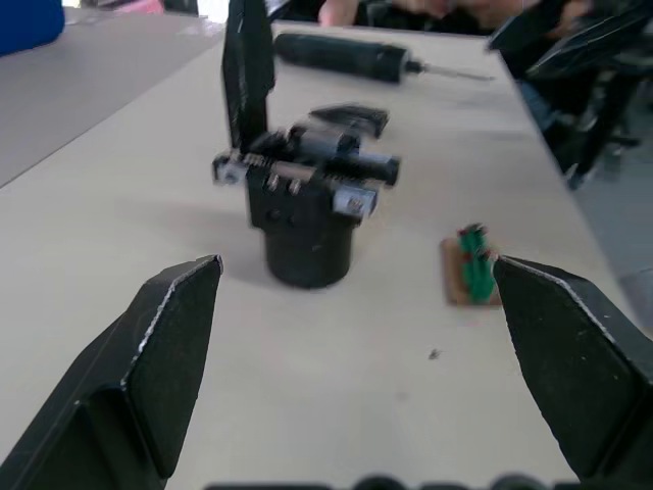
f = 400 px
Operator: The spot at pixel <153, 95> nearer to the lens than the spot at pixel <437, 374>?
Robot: nope
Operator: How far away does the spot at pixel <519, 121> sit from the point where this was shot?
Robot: The distance between the lens and the spot at pixel <519, 121> is 36.5 cm.
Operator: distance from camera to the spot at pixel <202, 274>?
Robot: Measured from the camera, the spot at pixel <202, 274> is 8.8 cm away.
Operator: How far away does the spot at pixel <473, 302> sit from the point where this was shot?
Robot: The photo places the spot at pixel <473, 302> at a depth of 20.1 cm.
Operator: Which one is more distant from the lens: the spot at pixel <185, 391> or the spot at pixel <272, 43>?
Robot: Looking at the spot at pixel <185, 391> and the spot at pixel <272, 43>, the one further back is the spot at pixel <272, 43>.
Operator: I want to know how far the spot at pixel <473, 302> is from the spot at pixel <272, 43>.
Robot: distance from the spot at pixel <473, 302> to the spot at pixel <272, 43> is roughly 15.6 cm
